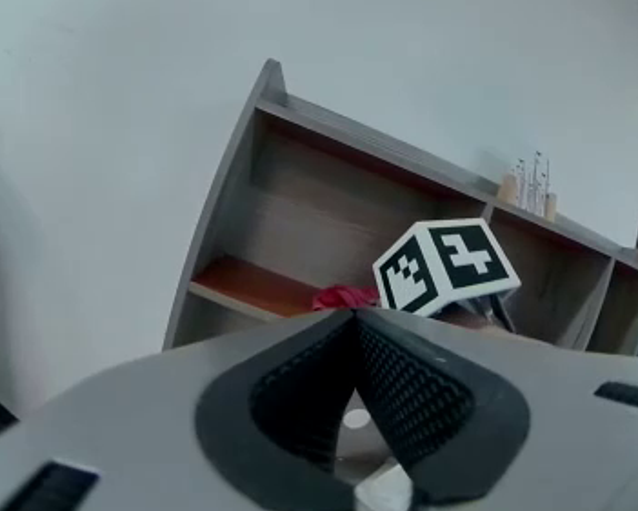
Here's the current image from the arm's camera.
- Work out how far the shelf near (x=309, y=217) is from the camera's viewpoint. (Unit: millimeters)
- 419 millimeters from the camera.
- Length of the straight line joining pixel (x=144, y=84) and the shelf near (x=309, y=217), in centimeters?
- About 36.2 centimeters apart.
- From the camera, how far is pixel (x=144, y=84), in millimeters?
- Roughly 372 millimeters.
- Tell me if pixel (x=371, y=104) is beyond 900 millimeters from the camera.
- Nope
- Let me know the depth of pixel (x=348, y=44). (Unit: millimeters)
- 362 millimeters.
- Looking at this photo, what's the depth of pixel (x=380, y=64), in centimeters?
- 37.2 centimeters.
